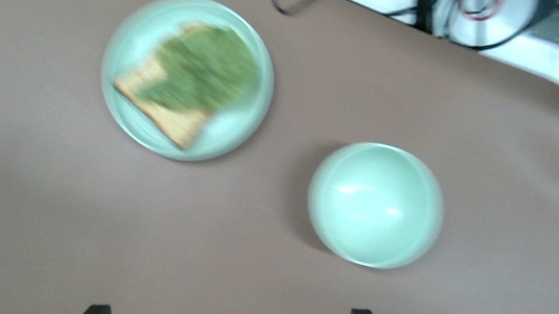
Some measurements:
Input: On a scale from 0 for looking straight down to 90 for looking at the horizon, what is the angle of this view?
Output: 10 deg.
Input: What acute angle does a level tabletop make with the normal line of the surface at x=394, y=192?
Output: 62 deg.
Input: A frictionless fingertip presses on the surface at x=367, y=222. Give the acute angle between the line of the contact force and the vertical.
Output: 8 deg.
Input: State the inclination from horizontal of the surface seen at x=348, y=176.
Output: 31 deg.
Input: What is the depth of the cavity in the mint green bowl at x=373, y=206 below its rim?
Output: 35 mm.
